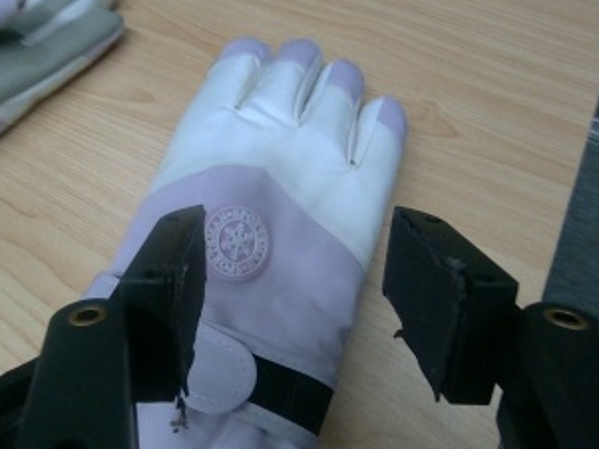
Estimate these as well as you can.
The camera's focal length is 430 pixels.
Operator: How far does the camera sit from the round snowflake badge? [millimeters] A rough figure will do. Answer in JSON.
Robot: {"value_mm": 170}
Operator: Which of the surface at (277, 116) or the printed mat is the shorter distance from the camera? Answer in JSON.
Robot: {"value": null}
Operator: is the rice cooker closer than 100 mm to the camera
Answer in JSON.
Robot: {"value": null}
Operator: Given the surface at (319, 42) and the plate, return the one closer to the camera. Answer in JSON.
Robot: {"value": null}
